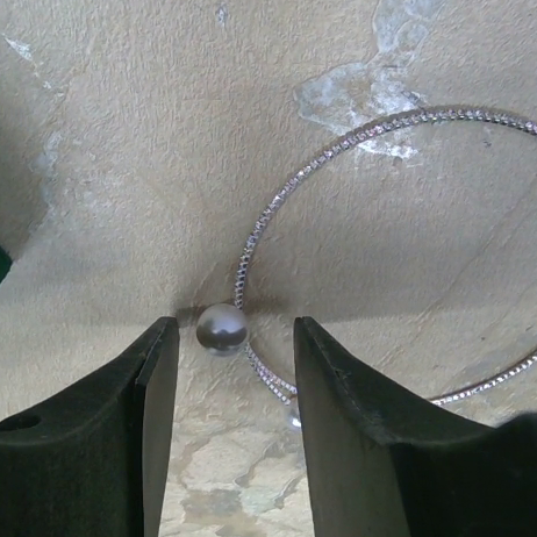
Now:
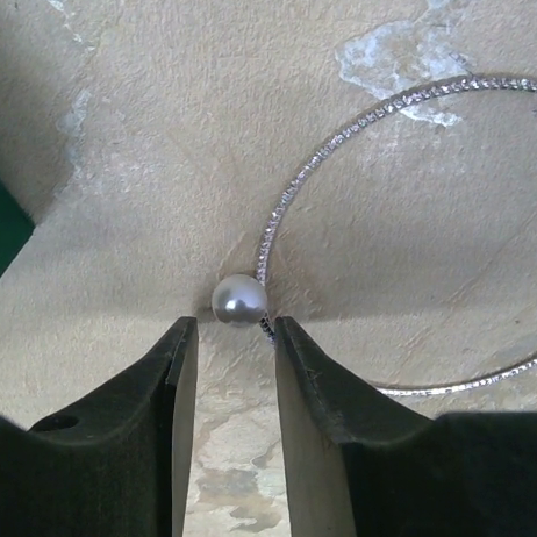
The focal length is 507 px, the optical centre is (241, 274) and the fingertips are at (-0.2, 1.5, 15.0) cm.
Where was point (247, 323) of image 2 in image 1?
[224, 348]
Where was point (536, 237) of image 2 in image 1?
[495, 259]
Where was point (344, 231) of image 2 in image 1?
[312, 258]
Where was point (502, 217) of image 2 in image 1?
[462, 241]
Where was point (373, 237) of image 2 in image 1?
[340, 263]
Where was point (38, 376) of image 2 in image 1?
[20, 405]
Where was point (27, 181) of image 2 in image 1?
[3, 220]
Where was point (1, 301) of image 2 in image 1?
out of view
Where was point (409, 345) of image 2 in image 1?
[381, 364]
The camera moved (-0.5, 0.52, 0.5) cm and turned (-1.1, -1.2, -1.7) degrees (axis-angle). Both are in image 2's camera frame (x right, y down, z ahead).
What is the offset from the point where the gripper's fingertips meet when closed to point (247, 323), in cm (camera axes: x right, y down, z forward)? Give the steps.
Match in image 1: (224, 348)
Lens distortion: small
With the camera's turn undone = (224, 348) rotated by (1.1, 1.2, 1.7) degrees = (233, 338)
Parallax in y = 338 - 323 = 15 px
Pixels from centre = 338 - 274 = 64 px
Depth = (focal length × move down - pixels from centre × move ahead) / parallax = (507 × 0.52 - 64 × 0.5) / 15 = (263.64 - 32) / 15 = 231.64 / 15 = 15.4 cm
Right of the camera = (x - centre x) × depth / focal length = (247 - 241) × 15.4 / 507 = 0.2 cm
Down from the camera = (y - centre y) × depth / focal length = (323 - 274) × 15.4 / 507 = 1.5 cm
Offset = (right, down, depth) - fingertips = (0.2, 1.5, 15.4) - (-0.2, 1.5, 15.0) = (0.4, 0.0, 0.4) cm
Would closing now pinch that exact spot? yes
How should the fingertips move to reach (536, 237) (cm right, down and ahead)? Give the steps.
Match in image 1: (495, 259)
Lens distortion: small
With the camera's turn undone = (495, 259) rotated by (1.1, 1.2, 1.7) degrees = (509, 257)
Parallax in x = 509 - 536 = -27 px
Pixels from centre = 509 - 241 = 268 px
Depth = (focal length × move right - pixels from centre × move ahead) / parallax = (507 × (-0.5) - 268 × 0.5) / (-27) = (-253.5 - 134) / (-27) = -387.5 / (-27) = 14.4 cm
Right of the camera = (x - centre x) × depth / focal length = (536 - 241) × 14.4 / 507 = 8.4 cm
Down from the camera = (y - centre y) × depth / focal length = (237 - 274) × 14.4 / 507 = -1.1 cm
Offset = (right, down, depth) - fingertips = (8.4, -1.1, 14.4) - (-0.2, 1.5, 15.0) = (8.6, -2.6, -0.6) cm
Would closing now pinch that exact spot? no
